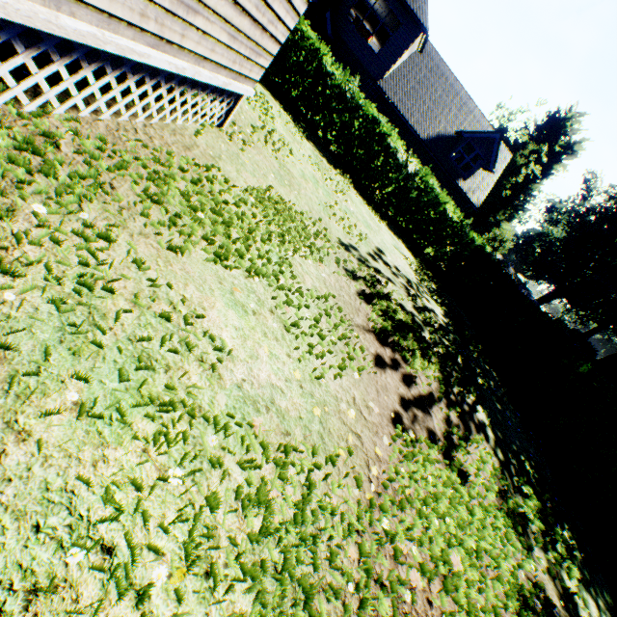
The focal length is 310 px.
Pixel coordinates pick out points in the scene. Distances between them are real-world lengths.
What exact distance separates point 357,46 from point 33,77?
22.2m

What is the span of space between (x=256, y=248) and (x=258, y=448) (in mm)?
2609

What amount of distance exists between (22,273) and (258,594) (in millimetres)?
2327

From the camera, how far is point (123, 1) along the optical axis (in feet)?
8.69

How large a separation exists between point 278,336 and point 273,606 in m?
2.12

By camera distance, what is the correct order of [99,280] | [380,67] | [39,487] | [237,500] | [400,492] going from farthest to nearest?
[380,67], [400,492], [99,280], [237,500], [39,487]

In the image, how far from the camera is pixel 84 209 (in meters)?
2.51

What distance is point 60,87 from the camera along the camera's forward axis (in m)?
2.88

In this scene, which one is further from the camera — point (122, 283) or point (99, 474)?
point (122, 283)

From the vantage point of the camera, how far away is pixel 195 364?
239cm

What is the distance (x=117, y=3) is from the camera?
2.62m

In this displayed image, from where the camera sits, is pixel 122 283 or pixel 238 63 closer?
pixel 122 283

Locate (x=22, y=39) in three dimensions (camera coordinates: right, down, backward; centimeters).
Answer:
(-220, -207, -237)

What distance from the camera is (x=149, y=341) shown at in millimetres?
2230

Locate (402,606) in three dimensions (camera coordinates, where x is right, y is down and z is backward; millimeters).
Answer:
(728, 2312, -2391)

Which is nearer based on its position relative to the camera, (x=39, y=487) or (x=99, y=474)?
(x=39, y=487)

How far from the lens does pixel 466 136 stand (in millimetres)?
19609

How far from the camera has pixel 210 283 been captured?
10.0ft

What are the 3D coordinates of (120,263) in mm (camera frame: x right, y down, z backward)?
(-1430, -342, -2354)

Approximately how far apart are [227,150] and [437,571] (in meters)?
6.58

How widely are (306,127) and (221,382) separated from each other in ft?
42.3

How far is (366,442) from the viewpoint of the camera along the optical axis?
3270 millimetres

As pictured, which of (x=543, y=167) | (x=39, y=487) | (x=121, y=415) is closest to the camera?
(x=39, y=487)
